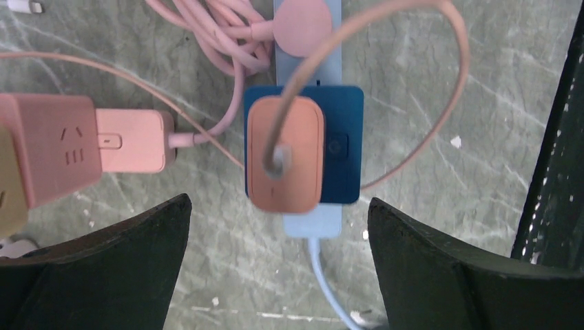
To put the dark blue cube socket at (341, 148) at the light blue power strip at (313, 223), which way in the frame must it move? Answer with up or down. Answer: Down.
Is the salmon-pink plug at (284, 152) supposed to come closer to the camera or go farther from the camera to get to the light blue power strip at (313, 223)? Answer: Farther.
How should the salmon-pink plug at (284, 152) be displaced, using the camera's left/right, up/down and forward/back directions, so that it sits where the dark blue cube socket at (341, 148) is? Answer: Right: 2.7 centimeters / up: 0.4 centimeters / forward: 4.2 centimeters.
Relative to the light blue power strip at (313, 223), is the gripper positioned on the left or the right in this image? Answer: Left.
